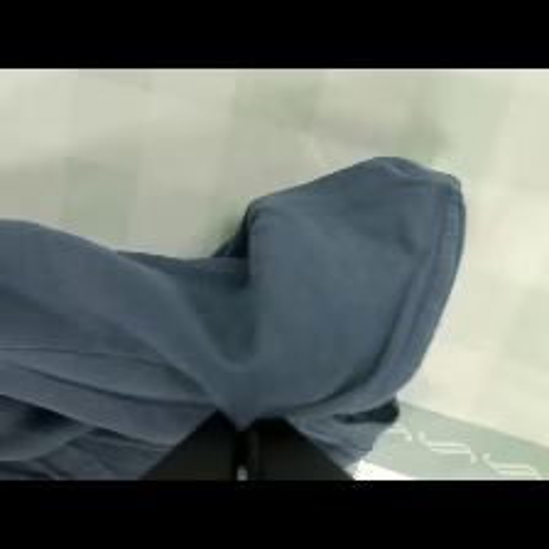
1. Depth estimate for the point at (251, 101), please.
26.5 centimeters
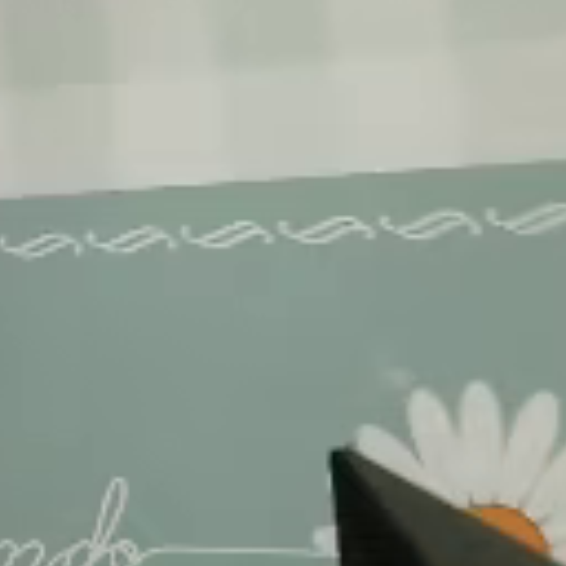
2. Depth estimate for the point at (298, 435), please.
37.7 centimeters
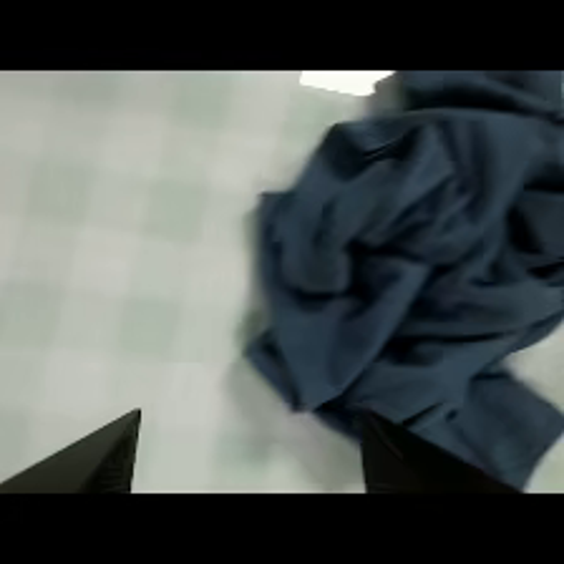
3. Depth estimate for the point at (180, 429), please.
38.3 centimeters
